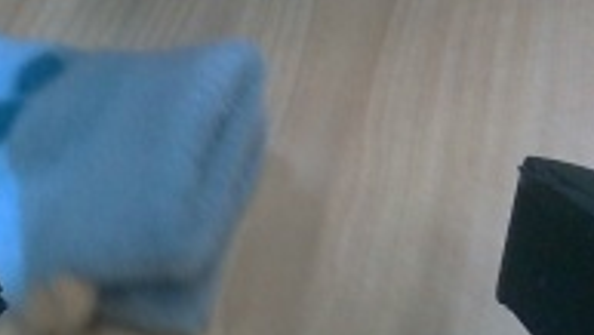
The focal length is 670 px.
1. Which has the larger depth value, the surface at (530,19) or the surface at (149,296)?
surface at (530,19)
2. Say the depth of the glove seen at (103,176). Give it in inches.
5.5
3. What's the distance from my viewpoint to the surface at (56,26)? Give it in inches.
8.3
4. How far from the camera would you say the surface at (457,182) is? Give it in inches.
6.3
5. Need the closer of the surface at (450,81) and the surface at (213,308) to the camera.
surface at (213,308)
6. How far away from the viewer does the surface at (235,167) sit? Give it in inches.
6.0
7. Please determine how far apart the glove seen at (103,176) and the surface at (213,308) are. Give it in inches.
1.5
